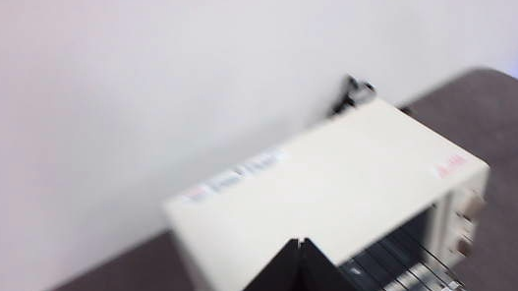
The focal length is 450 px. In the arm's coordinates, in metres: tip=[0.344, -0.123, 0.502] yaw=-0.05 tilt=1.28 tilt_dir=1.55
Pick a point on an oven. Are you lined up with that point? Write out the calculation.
Oven: pixel (341, 188)
Going straight down, the gripper lands: below the image
Offset right in the image ≈ 0.022 m
Offset up in the image ≈ 0.332 m
Image right, in the arm's axes = (cos(yaw), sin(yaw)) = (cos(-0.05), sin(-0.05)) = (0.999, -0.050)
Image up, in the arm's axes = (-sin(yaw), cos(yaw)) = (0.050, 0.999)
Move = offset right × image right + offset up × image up = 0.022 × (0.999, -0.050) + 0.332 × (0.050, 0.999) = (0.039, 0.331) m
New position = tip + move = (0.344, -0.123) + (0.039, 0.331) = (0.383, 0.208) m
Length of the move = √(0.039² + 0.331²) = 0.333 m
Lined up (within 0.02 m)? 0.333 ≥ 0.02, so no
